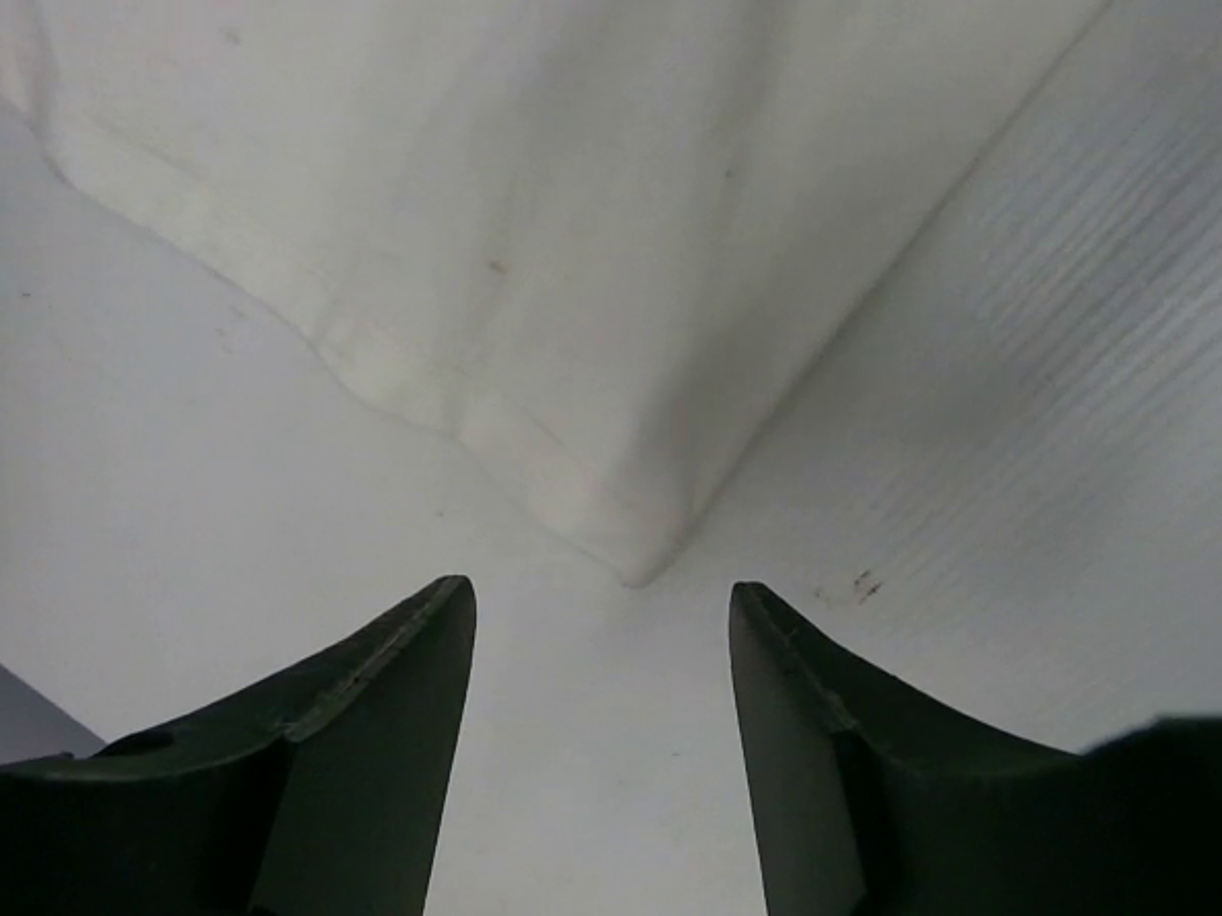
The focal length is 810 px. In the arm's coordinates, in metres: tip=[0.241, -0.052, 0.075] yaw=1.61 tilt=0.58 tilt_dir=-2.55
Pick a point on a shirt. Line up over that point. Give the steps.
Shirt: at (493, 206)
Where the gripper would land: (687, 485)
Gap right in the picture: about -0.047 m
Gap up in the picture: about 0.065 m
Picture right, in the arm's axes = (cos(yaw), sin(yaw)) = (cos(1.61), sin(1.61)) = (-0.039, 0.999)
Picture up, in the arm's axes = (-sin(yaw), cos(yaw)) = (-0.999, -0.039)
Move = gap right * picture right + gap up * picture up = -0.047 * (-0.039, 0.999) + 0.065 * (-0.999, -0.039) = (-0.063, -0.049) m
Target = tip + move = (0.241, -0.052) + (-0.063, -0.049) = (0.178, -0.101) m
Length of the move = sqrt((-0.063)^2 + (-0.049)^2) = 0.080 m
Lined up before moving (within 0.02 m)? 0.080 >= 0.02, so no
